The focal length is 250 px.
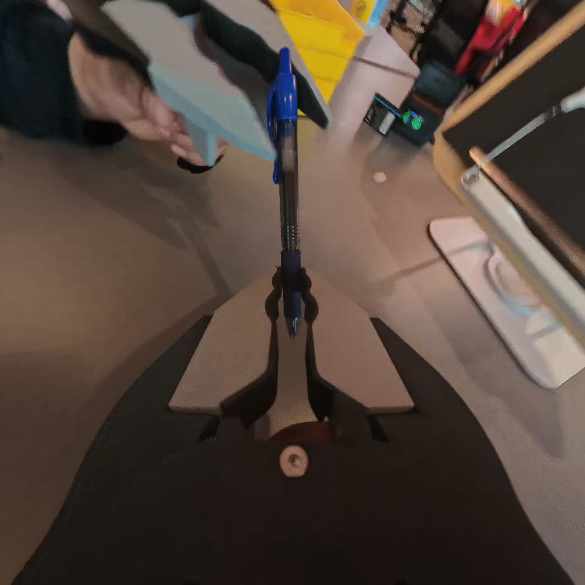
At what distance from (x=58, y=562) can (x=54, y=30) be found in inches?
11.38

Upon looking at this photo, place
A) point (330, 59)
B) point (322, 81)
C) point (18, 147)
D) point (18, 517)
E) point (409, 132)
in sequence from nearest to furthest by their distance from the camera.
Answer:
point (18, 517) < point (18, 147) < point (330, 59) < point (322, 81) < point (409, 132)

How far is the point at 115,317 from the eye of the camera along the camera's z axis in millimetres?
167

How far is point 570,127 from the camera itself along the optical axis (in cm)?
19.3

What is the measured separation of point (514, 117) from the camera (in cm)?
21.5

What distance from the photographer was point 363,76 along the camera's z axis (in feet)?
1.683

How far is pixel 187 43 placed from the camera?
0.367 feet

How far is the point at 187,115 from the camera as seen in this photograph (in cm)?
11.6

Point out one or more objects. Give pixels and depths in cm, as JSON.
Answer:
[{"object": "brown tabletop", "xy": [95, 253], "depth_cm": 18.3}, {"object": "blue retractable pen", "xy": [288, 196], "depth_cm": 12.4}]

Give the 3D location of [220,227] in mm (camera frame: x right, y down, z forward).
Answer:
(-67, -60, 228)

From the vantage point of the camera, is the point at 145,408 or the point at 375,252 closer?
the point at 145,408

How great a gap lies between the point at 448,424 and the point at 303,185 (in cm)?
28.2

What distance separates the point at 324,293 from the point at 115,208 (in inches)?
7.90

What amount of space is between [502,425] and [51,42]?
18.09 inches

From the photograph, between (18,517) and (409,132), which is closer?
(18,517)

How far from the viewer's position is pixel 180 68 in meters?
0.107

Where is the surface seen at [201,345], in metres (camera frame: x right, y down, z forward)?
(-0.030, 0.018, 0.082)

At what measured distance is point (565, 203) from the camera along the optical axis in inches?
7.58
